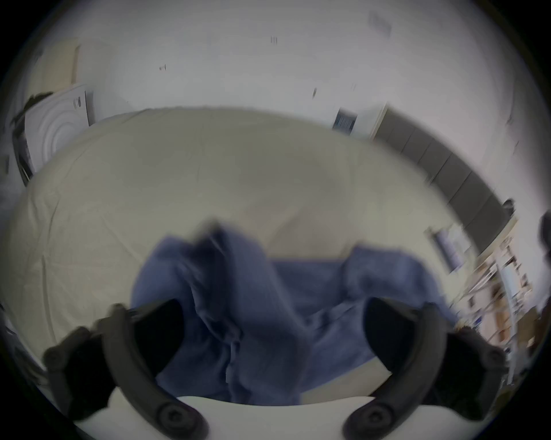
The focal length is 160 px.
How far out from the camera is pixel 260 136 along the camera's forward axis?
653 millimetres

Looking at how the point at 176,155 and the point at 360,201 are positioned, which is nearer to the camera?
the point at 176,155

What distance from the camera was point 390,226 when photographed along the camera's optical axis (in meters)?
0.448

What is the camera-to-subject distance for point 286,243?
0.863ft

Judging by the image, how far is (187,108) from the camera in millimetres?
764

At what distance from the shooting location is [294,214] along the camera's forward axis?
1.060 ft

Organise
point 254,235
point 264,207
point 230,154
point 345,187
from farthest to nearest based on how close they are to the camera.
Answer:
point 345,187, point 230,154, point 264,207, point 254,235

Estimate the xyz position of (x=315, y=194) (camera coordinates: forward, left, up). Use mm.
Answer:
(408, -102, 67)

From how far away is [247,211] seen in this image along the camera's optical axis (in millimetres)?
283

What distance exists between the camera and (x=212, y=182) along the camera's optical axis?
0.310 metres

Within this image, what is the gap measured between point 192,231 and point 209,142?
0.363 metres

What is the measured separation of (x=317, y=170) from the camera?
21.19 inches

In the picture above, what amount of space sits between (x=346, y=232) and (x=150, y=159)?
49.2 centimetres

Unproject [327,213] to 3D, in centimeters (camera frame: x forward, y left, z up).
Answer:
(36.6, -11.8, 1.7)

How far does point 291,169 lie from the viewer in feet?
1.547

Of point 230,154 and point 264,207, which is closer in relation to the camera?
point 264,207

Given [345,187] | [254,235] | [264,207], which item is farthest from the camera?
[345,187]

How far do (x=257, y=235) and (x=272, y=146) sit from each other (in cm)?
44.9

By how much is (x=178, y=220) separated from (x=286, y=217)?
7.46 inches

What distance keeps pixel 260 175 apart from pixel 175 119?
64.0 centimetres

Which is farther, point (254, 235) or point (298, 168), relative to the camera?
point (298, 168)

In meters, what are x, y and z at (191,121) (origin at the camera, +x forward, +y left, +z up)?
(0.608, 0.395, 0.465)

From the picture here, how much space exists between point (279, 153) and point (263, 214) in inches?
13.72
